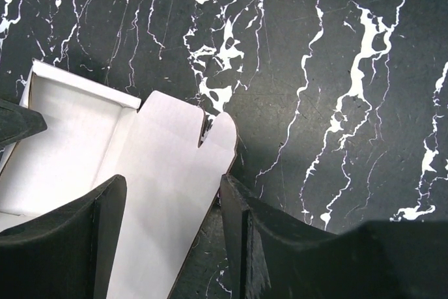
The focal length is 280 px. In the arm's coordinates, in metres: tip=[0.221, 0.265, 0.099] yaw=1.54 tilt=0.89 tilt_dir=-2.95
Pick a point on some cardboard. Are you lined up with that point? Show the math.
Cardboard: pixel (103, 140)
Where the gripper would land if lowered vertically: (203, 168)
Gap right in the picture ≈ -0.090 m
Gap up in the picture ≈ 0.024 m
Picture right, in the arm's axes = (cos(yaw), sin(yaw)) = (cos(1.54), sin(1.54)) = (0.031, 1.000)
Picture up, in the arm's axes = (-sin(yaw), cos(yaw)) = (-1.000, 0.031)
Move = gap right * picture right + gap up * picture up = -0.090 * (0.031, 1.000) + 0.024 * (-1.000, 0.031) = (-0.027, -0.089) m
Target = tip + move = (0.221, 0.265) + (-0.027, -0.089) = (0.194, 0.176) m
Length of the move = sqrt((-0.027)^2 + (-0.089)^2) = 0.093 m
Lined up (within 0.02 m)? 0.093 >= 0.02, so no
